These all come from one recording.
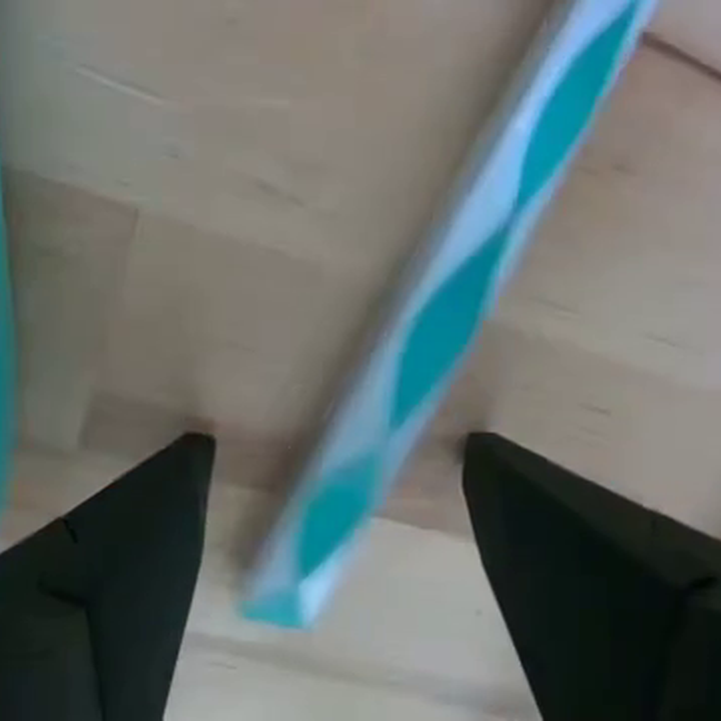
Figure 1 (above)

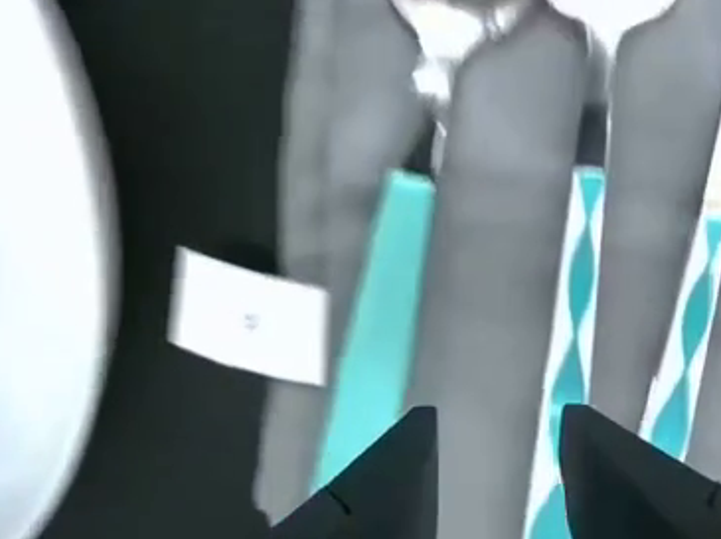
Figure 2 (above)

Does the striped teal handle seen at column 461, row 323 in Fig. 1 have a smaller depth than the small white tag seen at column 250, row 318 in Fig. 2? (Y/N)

Y

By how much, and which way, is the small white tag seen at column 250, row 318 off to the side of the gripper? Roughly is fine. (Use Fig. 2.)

left by 59 mm

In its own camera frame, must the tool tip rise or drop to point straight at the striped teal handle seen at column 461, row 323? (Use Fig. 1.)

up

